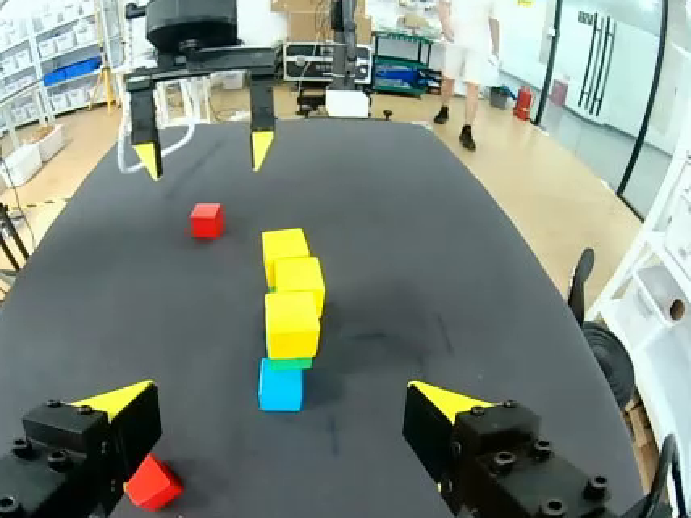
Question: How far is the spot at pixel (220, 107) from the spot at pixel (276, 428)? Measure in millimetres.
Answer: Around 3383mm, point to point.

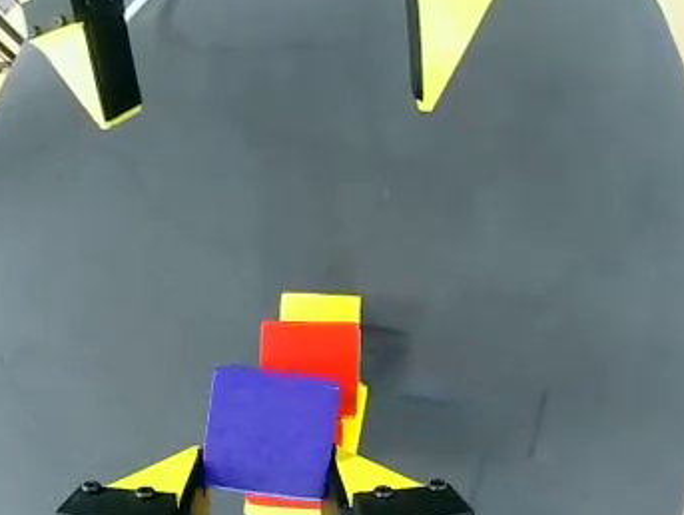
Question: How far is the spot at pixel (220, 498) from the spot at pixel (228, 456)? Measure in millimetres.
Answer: Around 175mm, point to point.

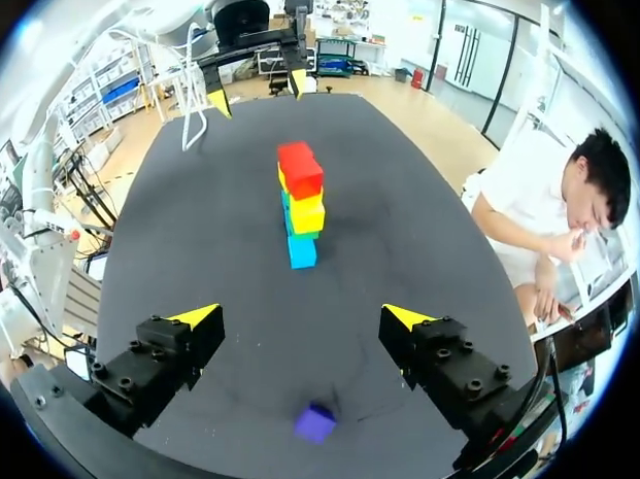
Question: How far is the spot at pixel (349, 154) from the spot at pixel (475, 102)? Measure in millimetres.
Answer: Around 4105mm, point to point.

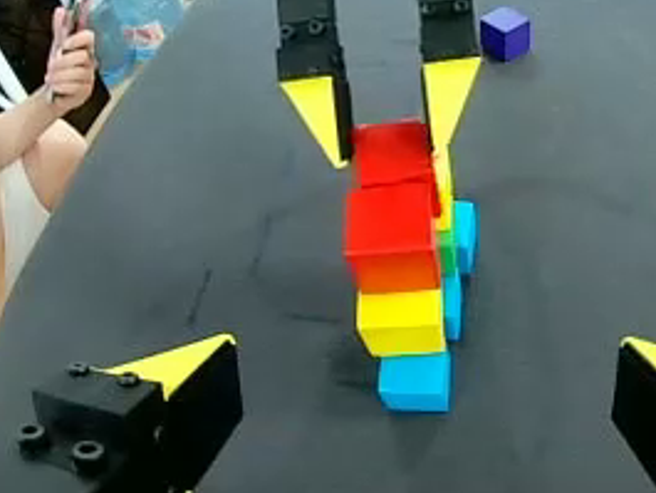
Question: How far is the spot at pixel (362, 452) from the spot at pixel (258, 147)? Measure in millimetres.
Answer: Around 242mm, point to point.

